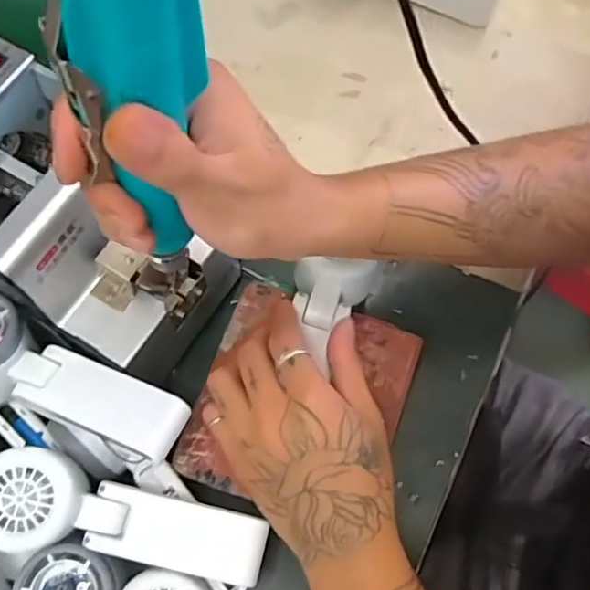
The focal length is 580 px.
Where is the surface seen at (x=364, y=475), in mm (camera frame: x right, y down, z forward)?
(38, 99, 309)

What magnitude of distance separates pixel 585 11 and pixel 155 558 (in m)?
0.604

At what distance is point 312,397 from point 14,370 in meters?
0.188

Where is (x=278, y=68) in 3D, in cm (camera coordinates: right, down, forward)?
(-1.6, -20.3, 56.0)

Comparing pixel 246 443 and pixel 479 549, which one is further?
pixel 479 549

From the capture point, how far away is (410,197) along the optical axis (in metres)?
0.324

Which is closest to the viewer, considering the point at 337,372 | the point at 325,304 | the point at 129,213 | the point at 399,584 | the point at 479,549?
the point at 129,213

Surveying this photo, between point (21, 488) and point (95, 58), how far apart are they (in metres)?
0.232

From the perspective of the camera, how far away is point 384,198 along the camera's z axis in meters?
0.316

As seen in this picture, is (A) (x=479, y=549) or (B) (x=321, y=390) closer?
(B) (x=321, y=390)

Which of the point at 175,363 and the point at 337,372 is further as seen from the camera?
the point at 175,363

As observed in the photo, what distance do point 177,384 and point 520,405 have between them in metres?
0.344

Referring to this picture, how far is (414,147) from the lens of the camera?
0.503m

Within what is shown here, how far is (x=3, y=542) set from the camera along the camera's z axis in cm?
30.0

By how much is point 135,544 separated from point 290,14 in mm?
503

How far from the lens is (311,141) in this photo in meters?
0.518

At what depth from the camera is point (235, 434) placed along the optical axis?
32.6cm

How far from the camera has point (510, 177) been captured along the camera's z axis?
34.5 centimetres

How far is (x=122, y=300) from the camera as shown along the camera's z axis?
36.7cm

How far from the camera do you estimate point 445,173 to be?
33.6 centimetres

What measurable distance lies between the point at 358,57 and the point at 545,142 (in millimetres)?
252

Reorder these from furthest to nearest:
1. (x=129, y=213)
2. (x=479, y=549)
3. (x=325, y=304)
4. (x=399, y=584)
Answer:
(x=479, y=549), (x=325, y=304), (x=399, y=584), (x=129, y=213)

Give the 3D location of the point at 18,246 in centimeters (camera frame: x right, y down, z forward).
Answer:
(-14.8, -2.5, 31.3)
